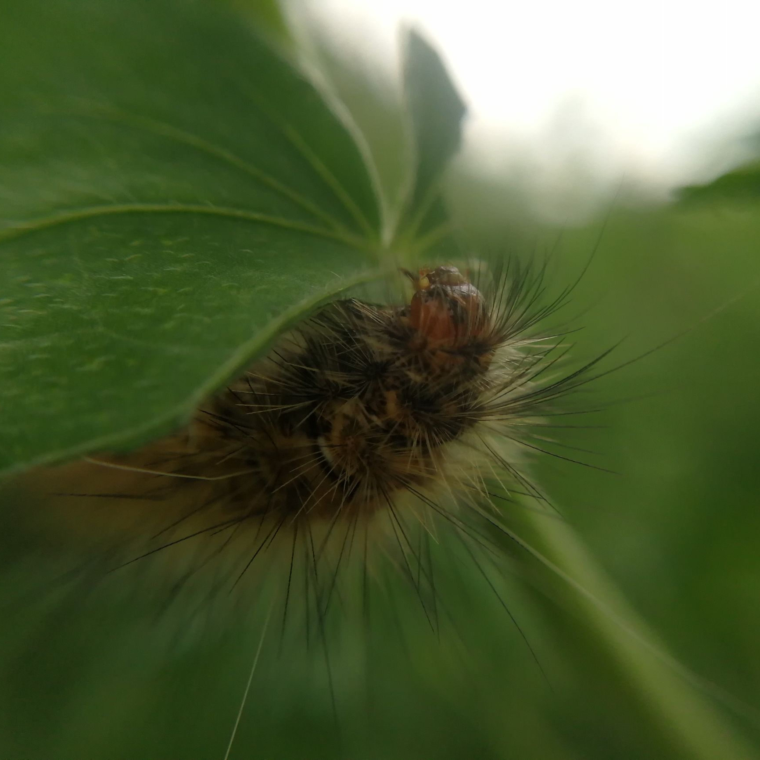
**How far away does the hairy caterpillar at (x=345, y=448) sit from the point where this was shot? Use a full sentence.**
Measured from the camera, the hairy caterpillar at (x=345, y=448) is 3.3 cm away.

